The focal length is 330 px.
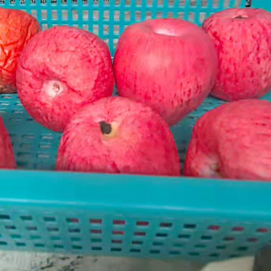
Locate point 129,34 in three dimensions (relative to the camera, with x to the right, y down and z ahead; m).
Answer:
(-0.006, -0.073, 0.246)

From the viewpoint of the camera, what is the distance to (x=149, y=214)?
117 mm

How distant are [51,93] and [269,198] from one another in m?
0.16

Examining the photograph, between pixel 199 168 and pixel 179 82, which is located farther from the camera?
pixel 179 82

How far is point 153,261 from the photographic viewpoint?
0.21 m

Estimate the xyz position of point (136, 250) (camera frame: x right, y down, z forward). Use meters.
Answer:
(-0.002, 0.057, 0.195)

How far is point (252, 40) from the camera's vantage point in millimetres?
268

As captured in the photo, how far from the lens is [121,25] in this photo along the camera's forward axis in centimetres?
32.7

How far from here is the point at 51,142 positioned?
0.26m

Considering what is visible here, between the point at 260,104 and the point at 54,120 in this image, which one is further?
the point at 54,120

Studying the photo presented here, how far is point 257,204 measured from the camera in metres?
0.12

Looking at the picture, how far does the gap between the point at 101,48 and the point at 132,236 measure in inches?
5.02

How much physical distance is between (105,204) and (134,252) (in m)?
0.09

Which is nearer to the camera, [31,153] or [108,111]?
[108,111]

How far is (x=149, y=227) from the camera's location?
16.2 centimetres

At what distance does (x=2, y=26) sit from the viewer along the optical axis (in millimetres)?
246

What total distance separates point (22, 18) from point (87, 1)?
8.1 centimetres
